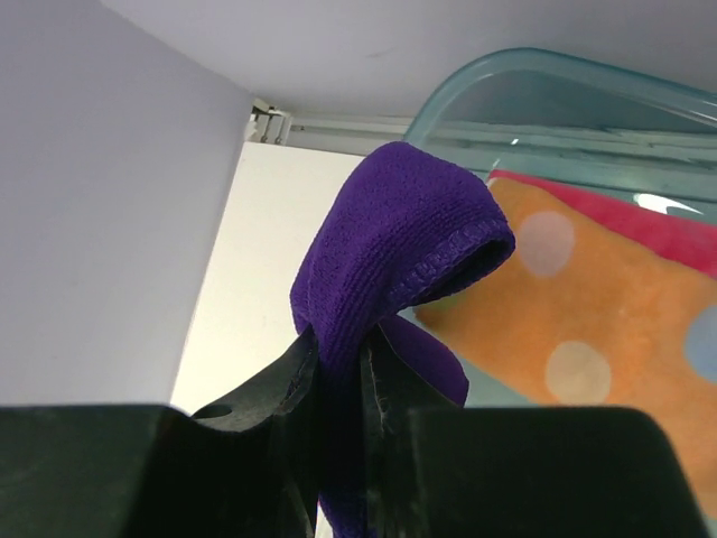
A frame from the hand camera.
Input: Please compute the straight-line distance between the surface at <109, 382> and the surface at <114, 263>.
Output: 0.157 m
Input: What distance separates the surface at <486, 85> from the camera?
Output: 0.335 m
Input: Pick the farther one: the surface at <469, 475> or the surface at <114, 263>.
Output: the surface at <114, 263>
